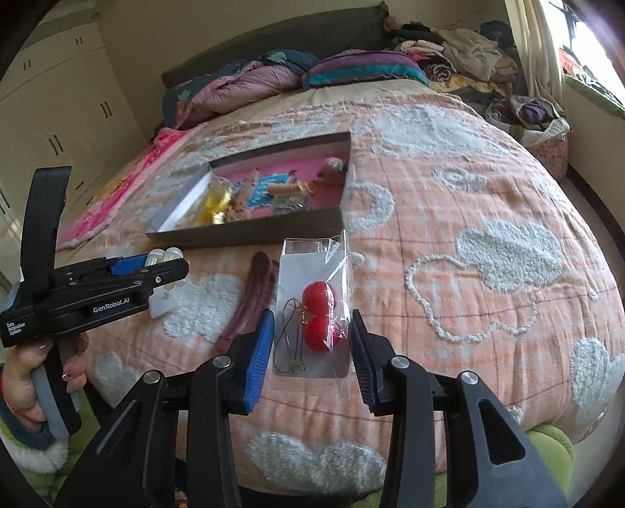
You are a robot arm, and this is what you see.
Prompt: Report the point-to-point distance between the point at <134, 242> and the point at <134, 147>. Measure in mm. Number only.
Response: 2804

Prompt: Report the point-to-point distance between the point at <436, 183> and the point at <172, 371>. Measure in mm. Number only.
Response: 379

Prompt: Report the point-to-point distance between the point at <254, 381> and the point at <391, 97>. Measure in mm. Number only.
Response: 771

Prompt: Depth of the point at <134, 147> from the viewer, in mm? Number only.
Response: 2105

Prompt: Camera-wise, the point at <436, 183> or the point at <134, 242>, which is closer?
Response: point at <436, 183>

